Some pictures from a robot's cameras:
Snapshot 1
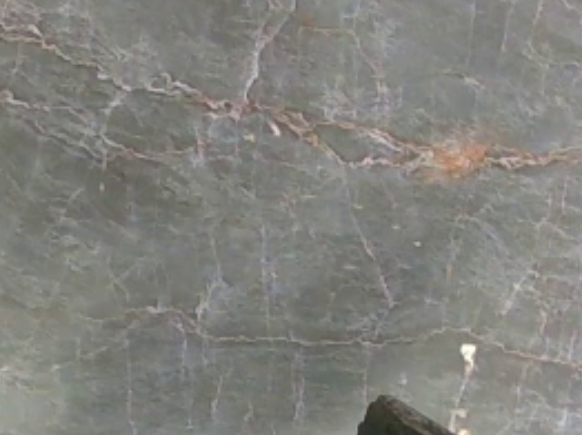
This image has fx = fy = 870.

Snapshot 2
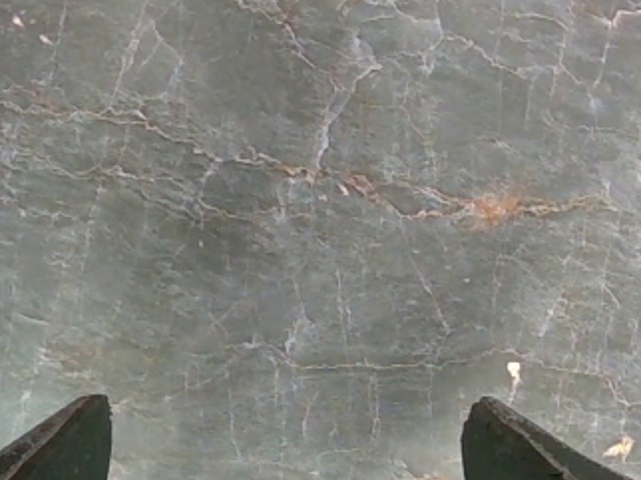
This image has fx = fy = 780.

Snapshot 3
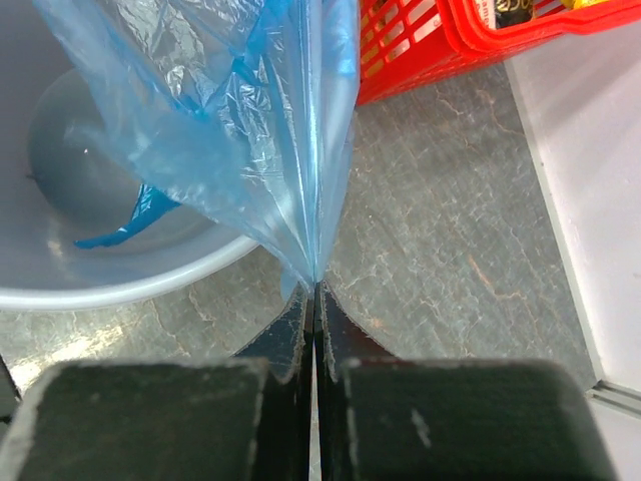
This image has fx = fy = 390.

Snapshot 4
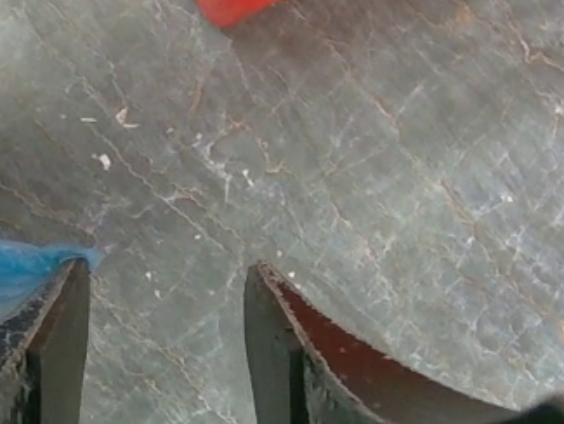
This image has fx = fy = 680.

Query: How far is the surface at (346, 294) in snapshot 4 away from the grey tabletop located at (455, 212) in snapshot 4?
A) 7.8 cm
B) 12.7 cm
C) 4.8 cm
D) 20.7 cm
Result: A)
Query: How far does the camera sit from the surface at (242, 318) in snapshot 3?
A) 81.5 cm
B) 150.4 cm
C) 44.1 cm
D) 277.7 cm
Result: C)
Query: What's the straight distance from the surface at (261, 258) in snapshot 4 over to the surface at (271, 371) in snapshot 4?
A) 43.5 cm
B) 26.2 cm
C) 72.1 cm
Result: B)
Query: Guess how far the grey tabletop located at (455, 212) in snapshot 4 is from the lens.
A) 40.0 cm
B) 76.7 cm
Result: A)
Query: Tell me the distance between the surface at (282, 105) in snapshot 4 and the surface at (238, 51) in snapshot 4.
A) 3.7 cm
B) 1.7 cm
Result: A)
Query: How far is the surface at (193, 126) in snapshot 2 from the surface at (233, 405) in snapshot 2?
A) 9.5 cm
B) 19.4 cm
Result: A)
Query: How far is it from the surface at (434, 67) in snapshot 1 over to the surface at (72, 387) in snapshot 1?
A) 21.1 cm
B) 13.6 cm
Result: B)
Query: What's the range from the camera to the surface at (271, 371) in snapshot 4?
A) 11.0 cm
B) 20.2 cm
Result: A)
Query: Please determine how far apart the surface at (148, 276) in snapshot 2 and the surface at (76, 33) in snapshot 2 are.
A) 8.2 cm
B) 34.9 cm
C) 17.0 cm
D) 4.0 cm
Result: A)
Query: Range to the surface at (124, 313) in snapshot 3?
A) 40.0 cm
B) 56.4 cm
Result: A)
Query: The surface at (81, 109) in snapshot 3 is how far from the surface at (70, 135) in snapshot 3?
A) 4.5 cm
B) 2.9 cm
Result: B)
